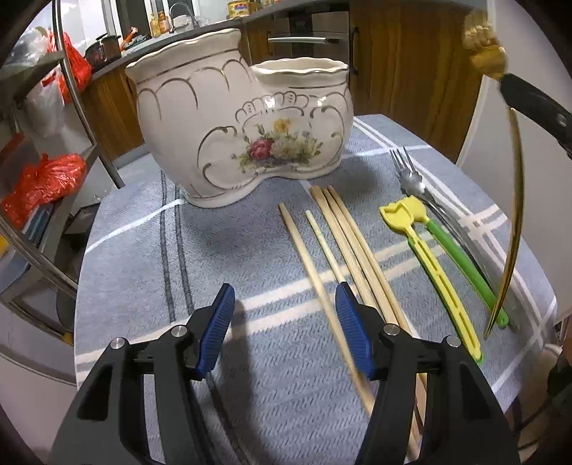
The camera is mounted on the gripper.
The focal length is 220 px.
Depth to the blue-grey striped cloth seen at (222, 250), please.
15 centimeters
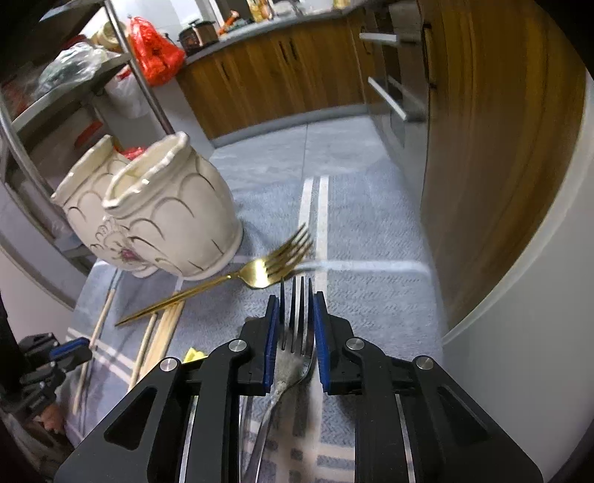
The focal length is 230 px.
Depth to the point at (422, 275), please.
13 centimeters
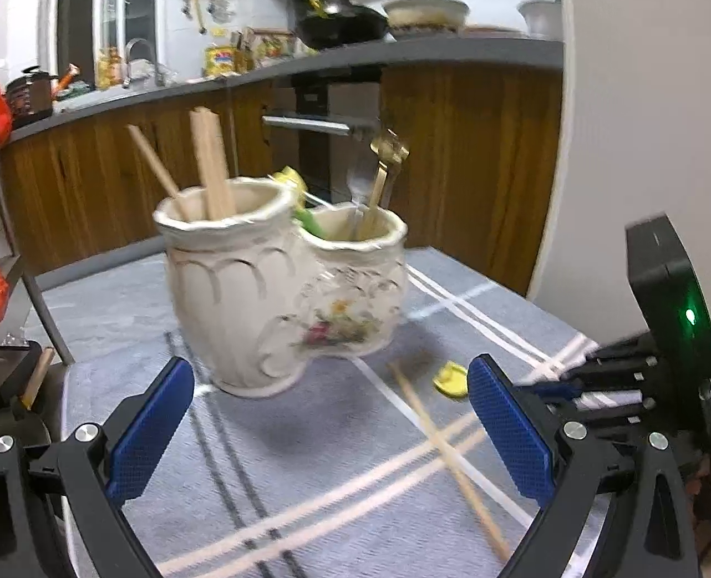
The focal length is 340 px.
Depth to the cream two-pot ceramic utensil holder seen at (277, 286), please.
18 centimeters
